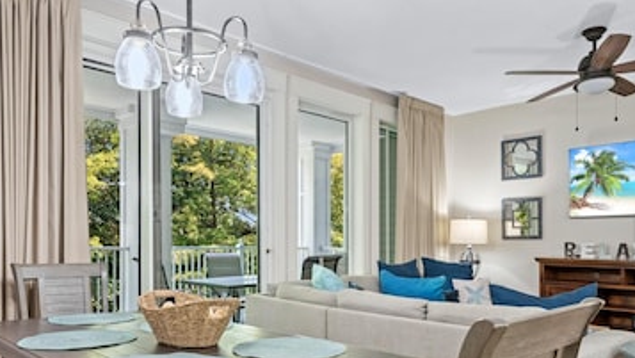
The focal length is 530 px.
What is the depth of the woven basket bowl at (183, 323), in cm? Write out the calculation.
Endpoints: (139, 298), (237, 310)
True size ≈ 32.7 cm
Apparent size = √((237 − 139)² + (310 − 298)²) = 99 px
Depth = focal length × true size / apparent size = 530 × 32.7 / 99 = 175.1 cm
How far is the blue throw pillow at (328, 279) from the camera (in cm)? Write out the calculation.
Endpoints: (311, 271), (346, 286)
True size ≈ 24.0 cm
Apparent size = √((346 − 311)² + (286 − 271)²) = 38 px
Depth = focal length × true size / apparent size = 530 × 24.0 / 38 = 334.7 cm
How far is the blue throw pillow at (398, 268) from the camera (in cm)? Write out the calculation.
Endpoints: (378, 270), (419, 268)
True size ≈ 34.6 cm
Apparent size = √((419 − 378)² + (270 − 268)²) = 41 px
Depth = focal length × true size / apparent size = 530 × 34.6 / 41 = 447.3 cm
